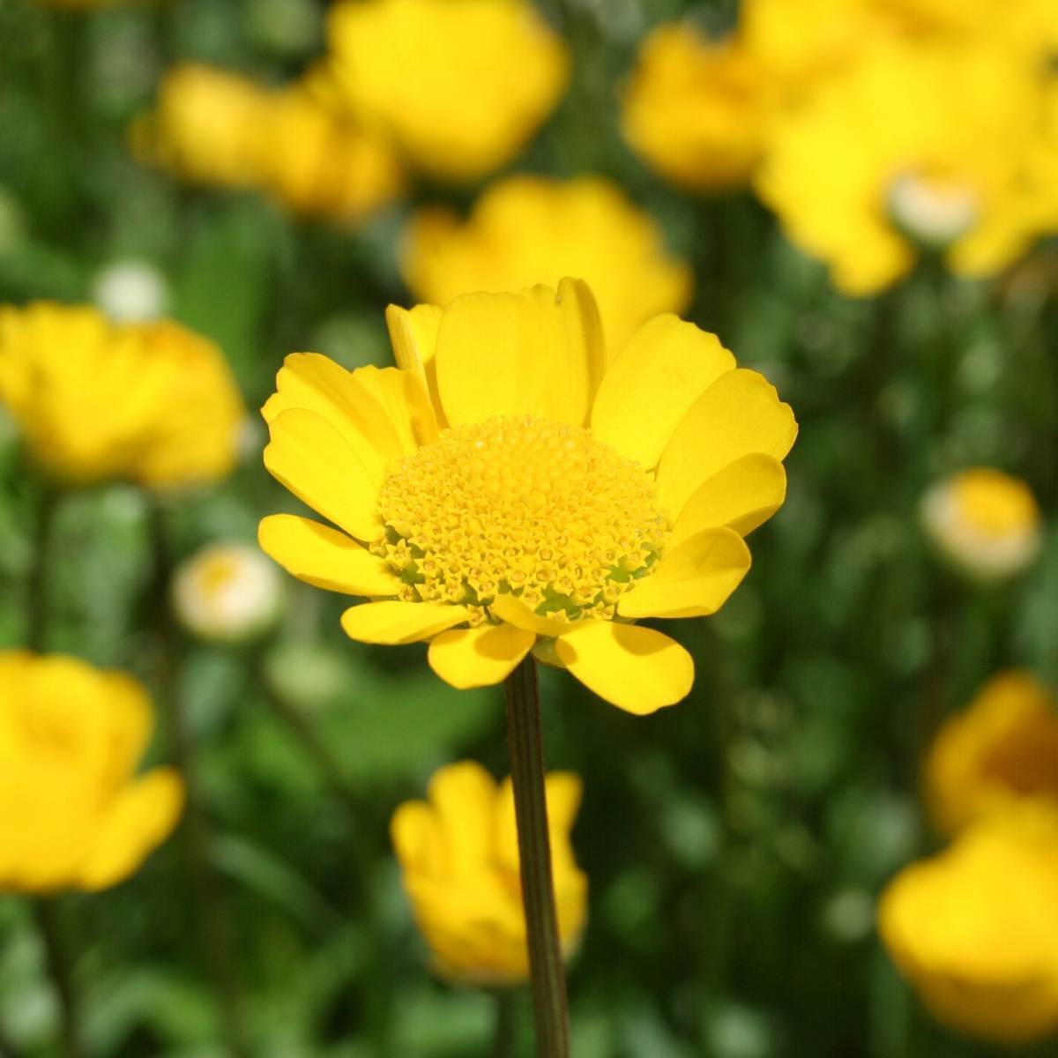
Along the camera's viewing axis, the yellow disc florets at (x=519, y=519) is 0.13 m out.
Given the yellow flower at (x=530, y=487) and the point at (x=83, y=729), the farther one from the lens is the point at (x=83, y=729).
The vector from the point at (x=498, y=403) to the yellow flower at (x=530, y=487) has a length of 0.01 m.
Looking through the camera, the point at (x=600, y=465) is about 0.14 m away.
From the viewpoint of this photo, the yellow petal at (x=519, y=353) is 0.14 m away.
